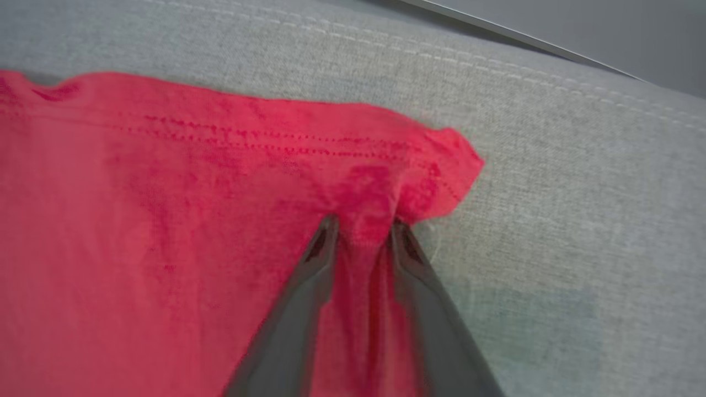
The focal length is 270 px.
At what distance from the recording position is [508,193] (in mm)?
102

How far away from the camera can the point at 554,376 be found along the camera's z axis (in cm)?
9.3

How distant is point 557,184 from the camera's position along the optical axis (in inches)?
3.92

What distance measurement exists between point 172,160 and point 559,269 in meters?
0.159

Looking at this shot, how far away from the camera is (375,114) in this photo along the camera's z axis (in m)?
0.109

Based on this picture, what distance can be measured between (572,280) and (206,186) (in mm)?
148

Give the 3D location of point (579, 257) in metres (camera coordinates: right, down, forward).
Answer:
(0.083, 0.022, 0.096)

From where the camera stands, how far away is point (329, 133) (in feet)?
0.366

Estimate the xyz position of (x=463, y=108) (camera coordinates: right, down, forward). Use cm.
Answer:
(4.5, -3.6, 10.9)

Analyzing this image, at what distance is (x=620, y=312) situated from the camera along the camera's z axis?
9.2cm

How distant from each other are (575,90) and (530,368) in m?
0.105

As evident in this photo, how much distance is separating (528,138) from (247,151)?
112mm

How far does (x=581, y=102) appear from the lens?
100 mm

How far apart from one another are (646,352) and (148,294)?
7.54 inches

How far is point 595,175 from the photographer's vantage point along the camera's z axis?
9.8 cm

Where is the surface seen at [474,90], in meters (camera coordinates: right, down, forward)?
(0.049, -0.043, 0.107)

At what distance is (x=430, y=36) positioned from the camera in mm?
113

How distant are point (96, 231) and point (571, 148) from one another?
192mm
